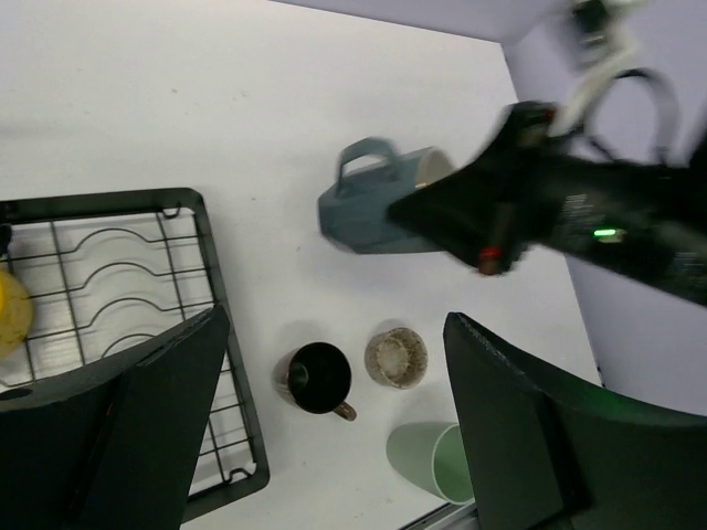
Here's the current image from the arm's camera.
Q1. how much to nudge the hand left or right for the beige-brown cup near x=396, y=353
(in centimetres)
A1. 5.9 right

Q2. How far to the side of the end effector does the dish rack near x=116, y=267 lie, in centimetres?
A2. 22.7 left

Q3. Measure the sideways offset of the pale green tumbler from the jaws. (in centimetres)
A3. 8.1 right

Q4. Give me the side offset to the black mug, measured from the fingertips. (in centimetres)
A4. 3.8 left

